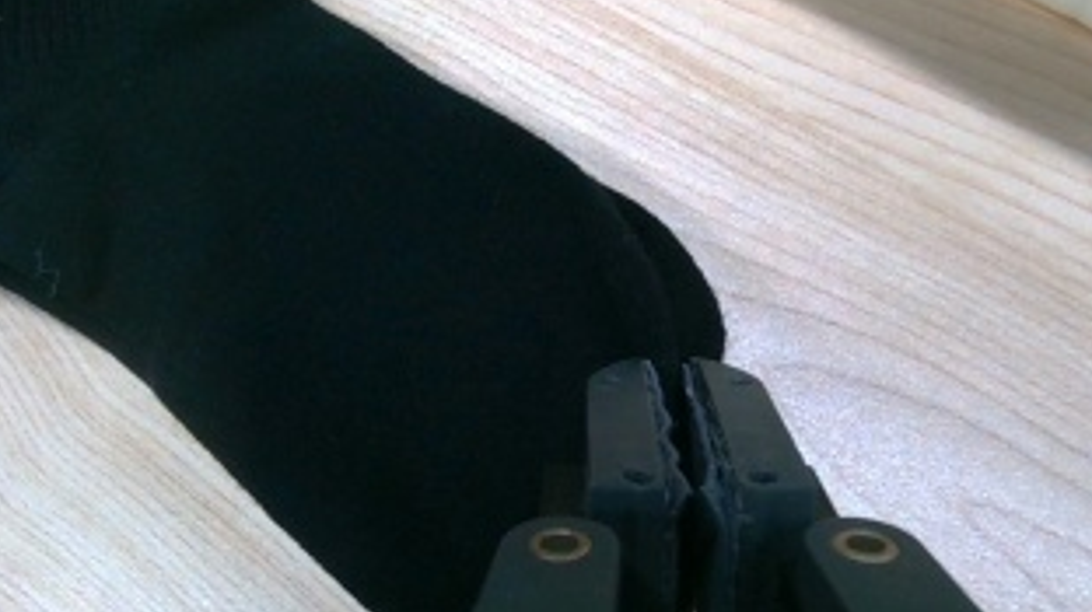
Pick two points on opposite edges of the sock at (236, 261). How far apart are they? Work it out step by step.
Physical size: about 7.9 cm
Edges: (144, 377), (398, 61)
Size in the image = sqrt((398 - 144)^2 + (377 - 61)^2) = 405 px
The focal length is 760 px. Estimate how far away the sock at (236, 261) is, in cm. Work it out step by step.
Depth = focal length * physical size / size in the image = 760 * 7.9 / 405 = 14.8 cm
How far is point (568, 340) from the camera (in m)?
0.124
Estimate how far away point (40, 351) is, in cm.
15.5
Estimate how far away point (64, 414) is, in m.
0.151
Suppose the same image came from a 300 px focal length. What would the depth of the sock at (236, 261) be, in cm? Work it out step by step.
Depth = focal length * physical size / size in the image = 300 * 7.9 / 405 = 5.9 cm
